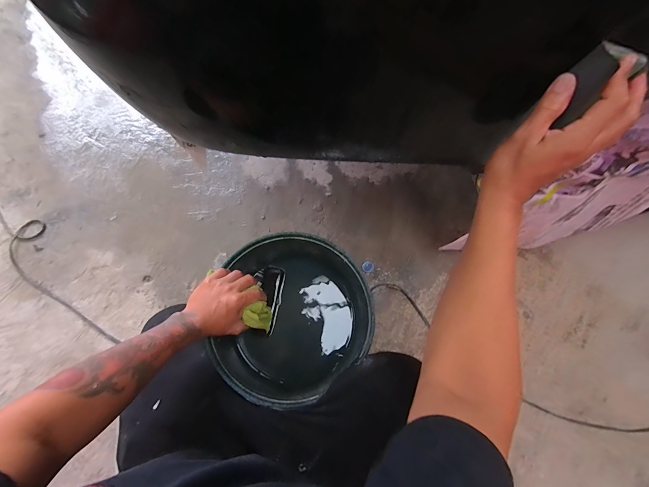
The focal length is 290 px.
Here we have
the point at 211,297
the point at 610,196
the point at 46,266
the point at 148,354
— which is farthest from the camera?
the point at 46,266

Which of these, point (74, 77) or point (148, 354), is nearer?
point (148, 354)

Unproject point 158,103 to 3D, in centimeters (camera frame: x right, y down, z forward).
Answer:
(-24.5, -20.7, 43.0)

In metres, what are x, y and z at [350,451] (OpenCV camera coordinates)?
(0.034, 0.272, 0.380)

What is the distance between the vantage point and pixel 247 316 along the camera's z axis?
496 millimetres

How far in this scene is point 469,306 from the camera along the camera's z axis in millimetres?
287

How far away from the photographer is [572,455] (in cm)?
74.4

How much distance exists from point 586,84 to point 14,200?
131.0 cm

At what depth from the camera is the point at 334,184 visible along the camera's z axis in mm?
965

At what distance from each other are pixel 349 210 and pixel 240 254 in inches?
18.30

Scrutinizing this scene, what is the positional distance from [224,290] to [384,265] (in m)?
0.526

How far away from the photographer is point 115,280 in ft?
2.690

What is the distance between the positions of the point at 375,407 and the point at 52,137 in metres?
1.274

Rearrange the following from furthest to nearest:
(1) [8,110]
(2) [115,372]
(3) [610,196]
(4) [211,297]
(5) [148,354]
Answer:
(1) [8,110], (3) [610,196], (4) [211,297], (5) [148,354], (2) [115,372]

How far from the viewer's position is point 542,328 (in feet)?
2.730

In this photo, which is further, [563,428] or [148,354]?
[563,428]

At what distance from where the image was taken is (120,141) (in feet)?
3.212

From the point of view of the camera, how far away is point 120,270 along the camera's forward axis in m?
0.829

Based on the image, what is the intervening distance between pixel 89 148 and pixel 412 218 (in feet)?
3.583

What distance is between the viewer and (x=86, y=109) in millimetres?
998

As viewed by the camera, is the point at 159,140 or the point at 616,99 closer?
the point at 616,99

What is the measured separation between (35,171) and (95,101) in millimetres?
301

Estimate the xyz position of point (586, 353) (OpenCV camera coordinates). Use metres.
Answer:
(0.746, 0.312, 0.827)
